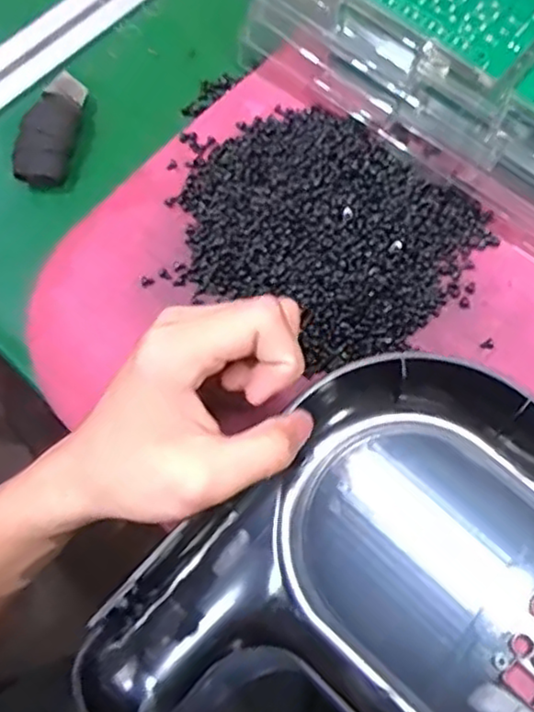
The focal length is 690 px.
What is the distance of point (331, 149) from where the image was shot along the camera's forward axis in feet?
1.182

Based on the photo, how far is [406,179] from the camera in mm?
361

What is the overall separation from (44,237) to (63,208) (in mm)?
20

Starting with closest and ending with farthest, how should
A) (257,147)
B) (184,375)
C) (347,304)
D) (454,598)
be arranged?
(184,375) → (454,598) → (347,304) → (257,147)

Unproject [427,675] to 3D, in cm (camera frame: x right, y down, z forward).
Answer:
(6.7, 13.2, 29.3)

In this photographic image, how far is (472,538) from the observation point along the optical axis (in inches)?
12.08

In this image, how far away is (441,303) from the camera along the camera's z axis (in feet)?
1.140

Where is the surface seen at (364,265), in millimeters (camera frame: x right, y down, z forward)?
(49, -46, 341)

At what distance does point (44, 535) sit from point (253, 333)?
0.436 feet

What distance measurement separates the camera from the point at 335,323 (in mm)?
336

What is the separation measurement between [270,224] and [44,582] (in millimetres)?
312

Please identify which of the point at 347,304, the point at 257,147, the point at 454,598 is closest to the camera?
the point at 454,598

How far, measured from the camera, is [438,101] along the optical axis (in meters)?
0.334

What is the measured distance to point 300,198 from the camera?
1.139ft

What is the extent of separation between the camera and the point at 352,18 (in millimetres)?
335

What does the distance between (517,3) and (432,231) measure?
12.2 cm

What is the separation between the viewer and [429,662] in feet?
0.965

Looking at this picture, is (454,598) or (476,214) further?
(476,214)

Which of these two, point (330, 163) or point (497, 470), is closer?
point (497, 470)

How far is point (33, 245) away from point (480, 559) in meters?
0.283

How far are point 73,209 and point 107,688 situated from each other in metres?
0.244

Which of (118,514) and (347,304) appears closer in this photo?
(118,514)

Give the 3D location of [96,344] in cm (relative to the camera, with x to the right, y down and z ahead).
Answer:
(-8.6, -0.7, 35.4)
